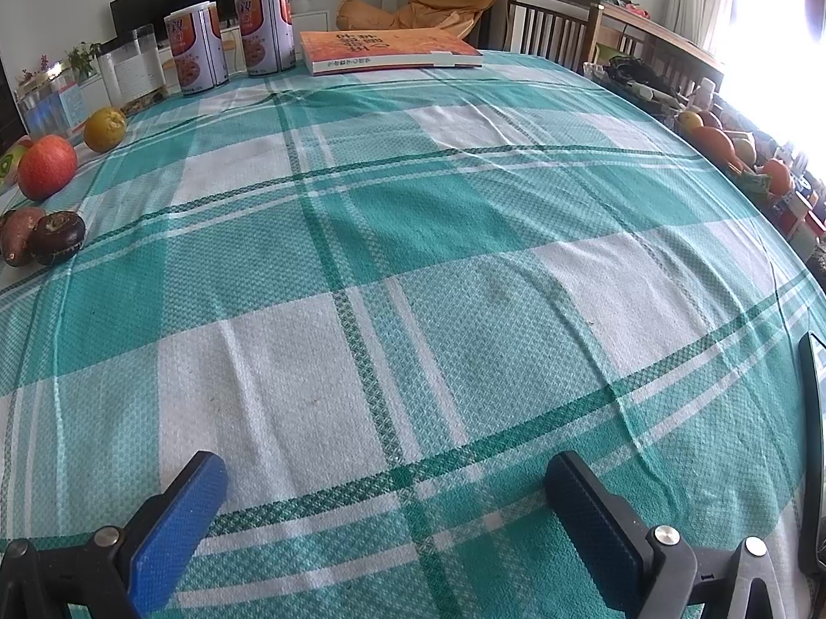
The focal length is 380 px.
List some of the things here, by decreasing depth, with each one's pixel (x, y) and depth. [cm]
1. orange book: [324, 52], 32.2 cm
2. yellow lemon: [104, 129], 24.4 cm

